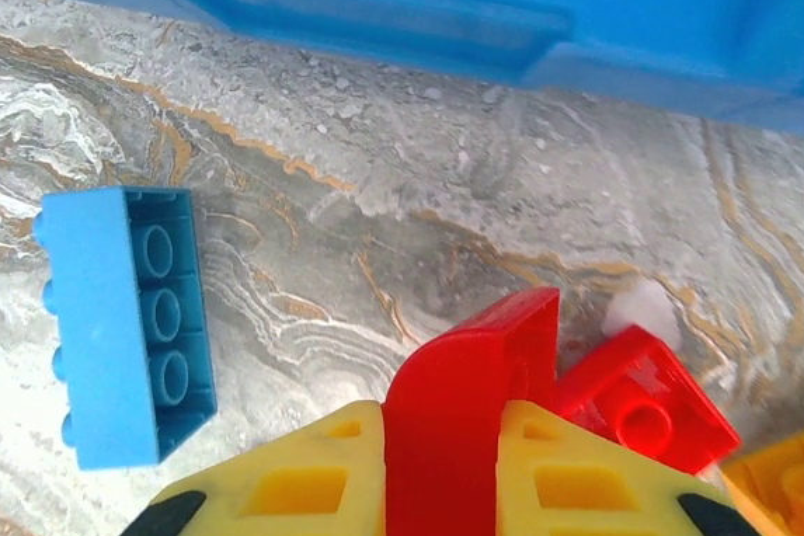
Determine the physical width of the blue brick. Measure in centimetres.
3.5 centimetres.
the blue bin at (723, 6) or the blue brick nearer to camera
The blue bin.
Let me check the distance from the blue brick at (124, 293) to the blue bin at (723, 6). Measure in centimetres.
13.1 centimetres.
